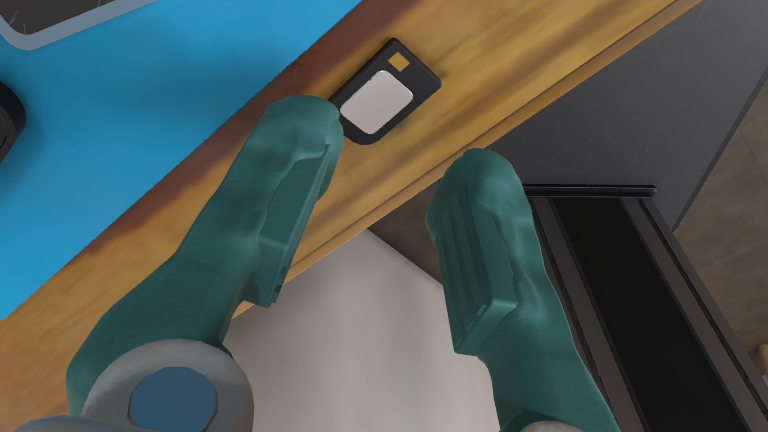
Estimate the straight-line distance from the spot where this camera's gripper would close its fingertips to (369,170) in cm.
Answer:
3.3

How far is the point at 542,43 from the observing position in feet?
0.433

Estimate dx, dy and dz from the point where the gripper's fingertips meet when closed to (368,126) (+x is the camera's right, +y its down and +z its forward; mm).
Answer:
(-5, -12, 19)

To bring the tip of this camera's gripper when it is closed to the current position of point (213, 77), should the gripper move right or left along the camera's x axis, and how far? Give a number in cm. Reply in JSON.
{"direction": "left", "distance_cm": 4.0}

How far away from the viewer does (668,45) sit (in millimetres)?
708

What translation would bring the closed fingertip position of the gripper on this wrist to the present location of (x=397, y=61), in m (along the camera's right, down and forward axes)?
(0.002, -0.025, 0.007)

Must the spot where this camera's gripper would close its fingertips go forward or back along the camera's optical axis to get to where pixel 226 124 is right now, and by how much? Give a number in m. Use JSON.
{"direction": "forward", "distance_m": 0.019}

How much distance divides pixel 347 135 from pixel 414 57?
0.026 metres

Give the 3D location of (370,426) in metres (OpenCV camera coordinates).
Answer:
(-0.022, 0.335, 0.896)

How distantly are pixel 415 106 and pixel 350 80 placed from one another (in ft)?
0.057

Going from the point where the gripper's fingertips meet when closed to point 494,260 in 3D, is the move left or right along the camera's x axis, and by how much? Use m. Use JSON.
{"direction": "right", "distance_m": 0.019}

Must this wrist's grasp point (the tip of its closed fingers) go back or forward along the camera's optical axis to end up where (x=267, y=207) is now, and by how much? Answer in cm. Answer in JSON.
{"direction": "back", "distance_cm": 3.2}

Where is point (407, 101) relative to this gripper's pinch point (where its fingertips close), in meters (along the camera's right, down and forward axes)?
(0.005, -0.017, 0.015)

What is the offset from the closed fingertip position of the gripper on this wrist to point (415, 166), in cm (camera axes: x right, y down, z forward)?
(0.8, -0.3, 3.2)

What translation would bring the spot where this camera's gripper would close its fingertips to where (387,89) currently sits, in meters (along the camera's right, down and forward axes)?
(0.000, -0.020, 0.012)

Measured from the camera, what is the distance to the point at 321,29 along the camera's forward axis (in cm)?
12.4

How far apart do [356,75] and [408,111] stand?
0.053 ft

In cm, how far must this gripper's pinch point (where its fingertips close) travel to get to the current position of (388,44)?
2.9

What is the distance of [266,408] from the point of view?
2.456 ft

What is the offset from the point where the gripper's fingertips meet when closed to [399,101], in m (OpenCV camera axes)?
(0.003, -0.017, 0.014)
